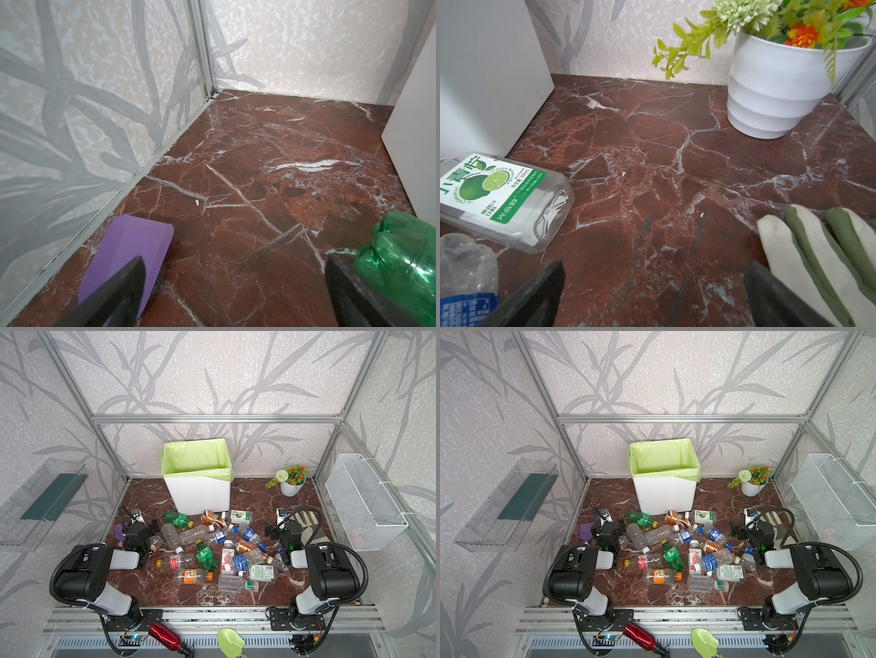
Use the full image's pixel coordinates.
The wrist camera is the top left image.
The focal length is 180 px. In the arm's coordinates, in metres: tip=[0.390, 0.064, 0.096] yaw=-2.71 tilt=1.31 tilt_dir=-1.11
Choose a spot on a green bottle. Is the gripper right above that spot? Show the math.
Green bottle: pixel (428, 271)
Going straight down, the gripper lands at: (243, 311)
Offset right in the picture ≈ 0.118 m
Offset up in the picture ≈ 0.005 m
Picture right, in the arm's axes = (cos(yaw), sin(yaw)) = (cos(-2.71), sin(-2.71)) = (-0.908, -0.418)
Picture up, in the arm's axes = (-sin(yaw), cos(yaw)) = (0.418, -0.908)
Move = offset right * picture right + offset up * picture up = 0.118 * (-0.908, -0.418) + 0.005 * (0.418, -0.908) = (-0.105, -0.054) m
Target = tip + move = (0.390, 0.064) + (-0.105, -0.054) = (0.285, 0.010) m
Distance to move = sqrt((-0.105)^2 + (-0.054)^2) = 0.118 m
Lined up (within 0.02 m)? 0.118 >= 0.02, so no
